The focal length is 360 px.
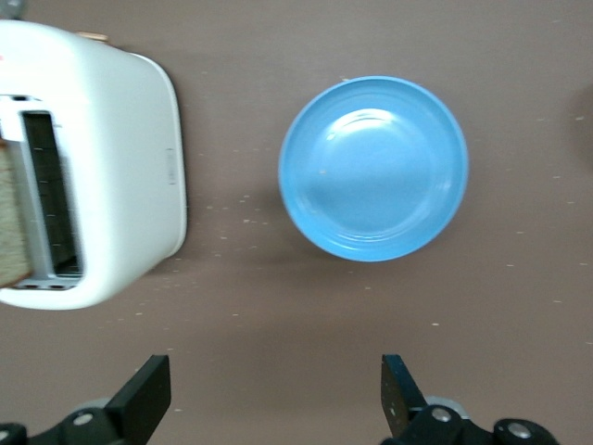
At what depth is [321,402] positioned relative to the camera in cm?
49.3

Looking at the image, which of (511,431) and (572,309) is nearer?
(511,431)

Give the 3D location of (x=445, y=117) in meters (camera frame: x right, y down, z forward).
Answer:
(0.147, -0.111, 0.361)

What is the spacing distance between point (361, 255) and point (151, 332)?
301 millimetres

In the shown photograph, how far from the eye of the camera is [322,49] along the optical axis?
37.7 centimetres

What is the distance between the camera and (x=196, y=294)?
0.46m

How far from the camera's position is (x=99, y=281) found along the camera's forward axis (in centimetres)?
29.0

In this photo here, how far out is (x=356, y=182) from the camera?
0.41 metres

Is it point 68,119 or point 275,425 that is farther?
point 275,425

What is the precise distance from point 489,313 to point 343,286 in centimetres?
18.5

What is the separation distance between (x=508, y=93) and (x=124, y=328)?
1.795 feet

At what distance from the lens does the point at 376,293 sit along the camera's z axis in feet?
1.46

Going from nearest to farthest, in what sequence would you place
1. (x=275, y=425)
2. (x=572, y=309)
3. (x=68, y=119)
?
(x=68, y=119)
(x=572, y=309)
(x=275, y=425)

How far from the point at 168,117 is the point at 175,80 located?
0.05 m

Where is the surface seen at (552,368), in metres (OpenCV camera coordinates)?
(0.324, 0.182, 0.456)

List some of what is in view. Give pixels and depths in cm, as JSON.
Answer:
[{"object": "round blue plate", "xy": [374, 168], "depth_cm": 39.9}, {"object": "white toaster", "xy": [112, 175], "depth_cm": 27.8}, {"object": "tan bread slice", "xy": [12, 222], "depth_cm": 27.4}]

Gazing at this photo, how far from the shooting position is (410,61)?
37.4 cm

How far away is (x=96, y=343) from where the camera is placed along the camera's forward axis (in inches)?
19.44
